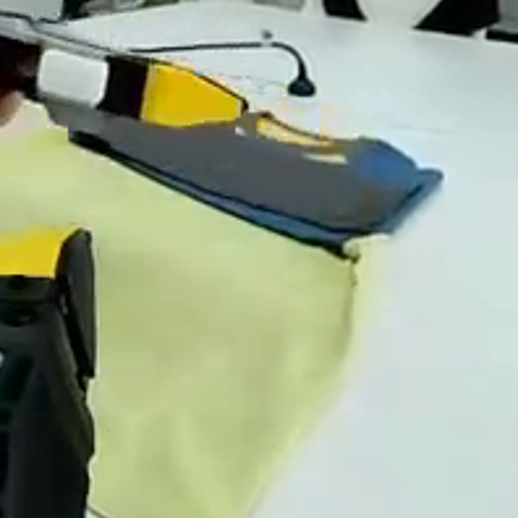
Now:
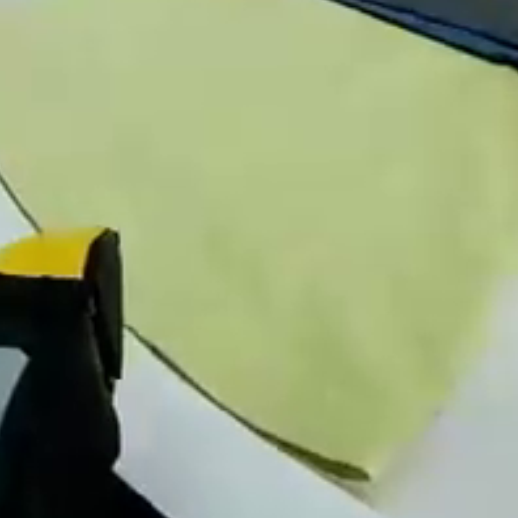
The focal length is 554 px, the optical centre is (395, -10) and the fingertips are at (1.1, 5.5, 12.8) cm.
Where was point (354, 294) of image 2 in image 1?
[179, 432]
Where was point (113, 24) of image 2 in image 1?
out of view
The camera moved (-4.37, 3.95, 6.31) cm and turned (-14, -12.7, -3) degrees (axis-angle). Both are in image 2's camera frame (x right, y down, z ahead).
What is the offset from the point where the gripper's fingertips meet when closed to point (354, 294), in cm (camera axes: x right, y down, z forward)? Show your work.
Match in image 1: (179, 432)
Lens distortion: too large to triangulate
Estimated depth ~ 16.1 cm
Right of the camera ~ -1.3 cm
Down from the camera ~ 9.9 cm
From the fingertips = (right, down, depth) - fingertips = (-1.3, 9.9, 16.1) - (1.1, 5.5, 12.8) = (-2.4, 4.4, 3.3) cm
Between the fingers? no
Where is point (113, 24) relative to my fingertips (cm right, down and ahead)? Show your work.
Match in image 1: out of view, so can't triangulate
Estimated depth ~ 31.4 cm
Right of the camera ~ -17.6 cm
Down from the camera ~ 2.1 cm
From the fingertips = (right, down, depth) - fingertips = (-17.6, 2.1, 31.4) - (1.1, 5.5, 12.8) = (-18.7, -3.4, 18.6) cm
Between the fingers? no
